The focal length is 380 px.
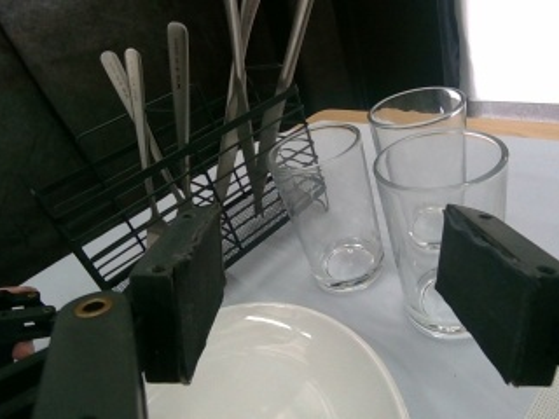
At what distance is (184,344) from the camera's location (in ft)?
0.243

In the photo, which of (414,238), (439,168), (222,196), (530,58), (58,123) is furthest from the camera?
(530,58)

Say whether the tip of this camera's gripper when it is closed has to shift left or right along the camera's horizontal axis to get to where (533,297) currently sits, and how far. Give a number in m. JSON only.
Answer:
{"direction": "right", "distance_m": 0.032}

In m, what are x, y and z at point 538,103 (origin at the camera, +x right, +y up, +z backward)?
(1.114, 0.454, -1.565)

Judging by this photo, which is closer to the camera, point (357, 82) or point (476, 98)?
point (357, 82)

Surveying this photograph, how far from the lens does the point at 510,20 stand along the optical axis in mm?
1489

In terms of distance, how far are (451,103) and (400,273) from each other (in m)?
0.121

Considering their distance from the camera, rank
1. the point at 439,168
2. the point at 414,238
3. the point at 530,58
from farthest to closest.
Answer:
1. the point at 530,58
2. the point at 439,168
3. the point at 414,238

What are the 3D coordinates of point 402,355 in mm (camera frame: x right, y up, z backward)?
(74, -87, -223)

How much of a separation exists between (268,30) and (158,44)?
1.342 feet

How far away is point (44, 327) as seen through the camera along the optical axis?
252 millimetres

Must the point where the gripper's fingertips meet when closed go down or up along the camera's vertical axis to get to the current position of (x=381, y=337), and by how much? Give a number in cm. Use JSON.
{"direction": "down", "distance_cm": 7.4}

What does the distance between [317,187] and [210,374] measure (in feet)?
0.467

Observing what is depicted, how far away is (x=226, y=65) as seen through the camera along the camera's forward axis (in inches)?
49.67

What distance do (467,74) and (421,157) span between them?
1851 mm

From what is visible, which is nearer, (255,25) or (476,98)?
(255,25)

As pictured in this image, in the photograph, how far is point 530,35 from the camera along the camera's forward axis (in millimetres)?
1468

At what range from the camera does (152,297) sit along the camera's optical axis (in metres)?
0.071

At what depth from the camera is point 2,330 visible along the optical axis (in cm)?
23.9

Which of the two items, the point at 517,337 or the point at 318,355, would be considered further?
the point at 318,355

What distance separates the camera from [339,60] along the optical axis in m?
1.508

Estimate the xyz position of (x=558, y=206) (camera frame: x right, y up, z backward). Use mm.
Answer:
(213, 2, -278)

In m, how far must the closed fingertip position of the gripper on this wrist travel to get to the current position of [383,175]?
0.104

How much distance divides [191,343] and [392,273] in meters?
0.226

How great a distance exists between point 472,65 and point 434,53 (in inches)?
20.87

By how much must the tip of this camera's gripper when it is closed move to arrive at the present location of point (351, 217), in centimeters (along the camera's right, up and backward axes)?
(3.2, 0.3, -12.9)

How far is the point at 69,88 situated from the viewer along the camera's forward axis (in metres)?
1.042
